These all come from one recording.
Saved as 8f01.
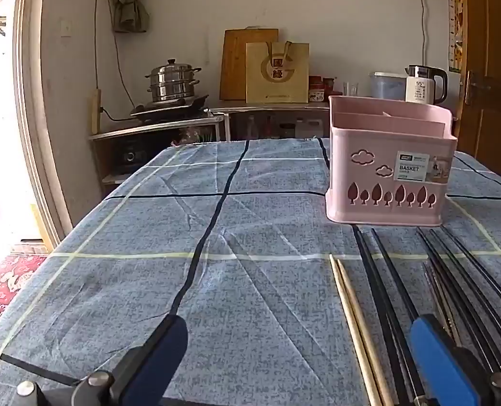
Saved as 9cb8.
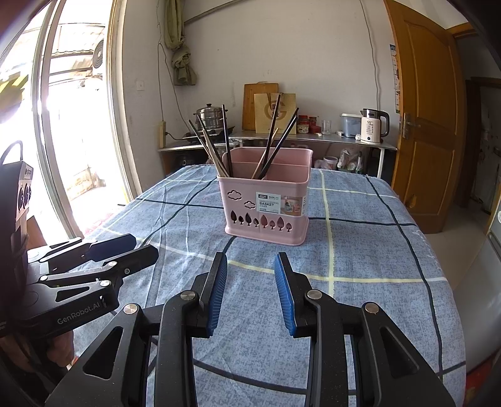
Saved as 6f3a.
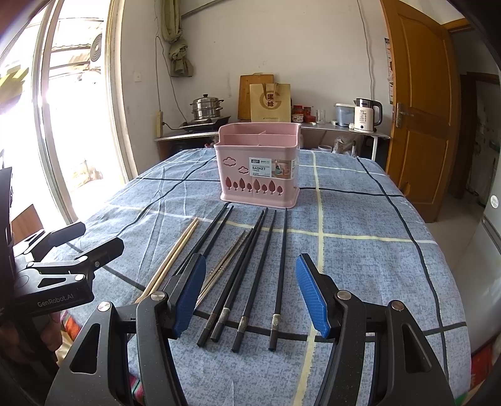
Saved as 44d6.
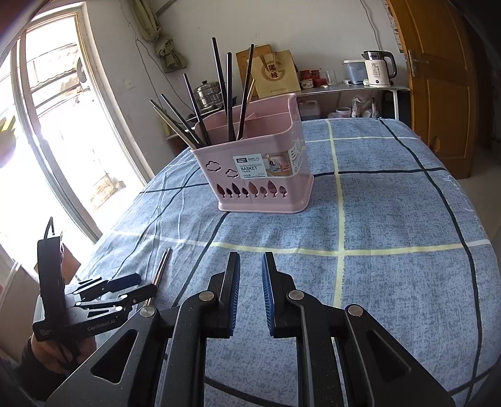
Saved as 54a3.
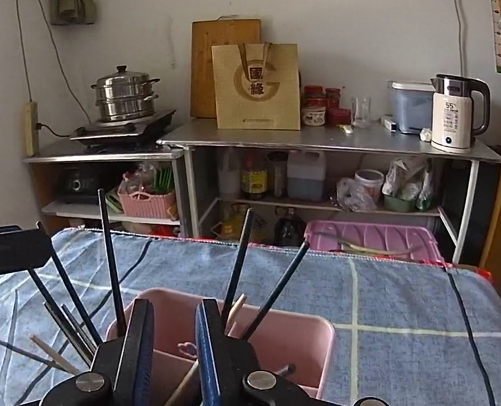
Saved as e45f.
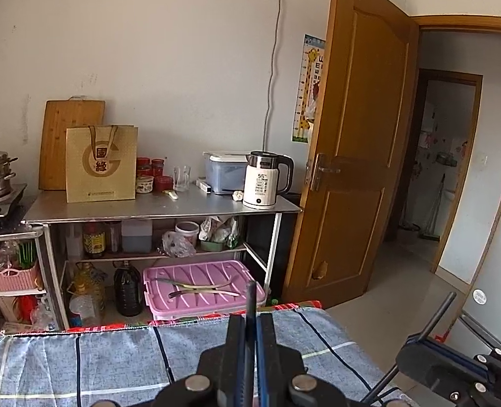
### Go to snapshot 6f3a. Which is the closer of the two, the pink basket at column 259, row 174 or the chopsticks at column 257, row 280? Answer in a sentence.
Comparing the pink basket at column 259, row 174 and the chopsticks at column 257, row 280, the smaller distance from the camera belongs to the chopsticks.

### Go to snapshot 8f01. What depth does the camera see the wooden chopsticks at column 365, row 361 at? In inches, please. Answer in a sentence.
The distance between the camera and the wooden chopsticks at column 365, row 361 comes out to 6.2 in.

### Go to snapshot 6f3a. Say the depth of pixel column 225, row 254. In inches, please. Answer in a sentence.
The distance between the camera and pixel column 225, row 254 comes out to 9.6 in.

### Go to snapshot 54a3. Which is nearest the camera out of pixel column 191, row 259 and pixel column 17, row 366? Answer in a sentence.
Of the two, pixel column 191, row 259 and pixel column 17, row 366, the one nearest the camera is pixel column 17, row 366.

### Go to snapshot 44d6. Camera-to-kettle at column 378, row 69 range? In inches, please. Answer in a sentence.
The distance from the camera to the kettle at column 378, row 69 is 26.6 in.

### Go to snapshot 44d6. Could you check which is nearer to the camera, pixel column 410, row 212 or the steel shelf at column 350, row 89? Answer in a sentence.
Looking at pixel column 410, row 212 and the steel shelf at column 350, row 89, what sits nearer the lens is pixel column 410, row 212.

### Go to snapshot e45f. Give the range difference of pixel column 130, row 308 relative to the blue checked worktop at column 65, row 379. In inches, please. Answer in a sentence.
The offset in depth of pixel column 130, row 308 relative to the blue checked worktop at column 65, row 379 is 43.4 in.

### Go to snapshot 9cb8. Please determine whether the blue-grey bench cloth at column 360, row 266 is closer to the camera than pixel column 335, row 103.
yes

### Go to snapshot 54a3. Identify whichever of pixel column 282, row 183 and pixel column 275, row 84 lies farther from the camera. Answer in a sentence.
Of the two, pixel column 282, row 183 and pixel column 275, row 84, the farther is pixel column 282, row 183.

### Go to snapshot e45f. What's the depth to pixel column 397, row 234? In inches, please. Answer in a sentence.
As far as I can tell, pixel column 397, row 234 is 128.6 in from the camera.

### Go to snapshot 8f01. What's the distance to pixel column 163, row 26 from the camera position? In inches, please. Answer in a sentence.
The distance between the lens and pixel column 163, row 26 is 60.1 in.

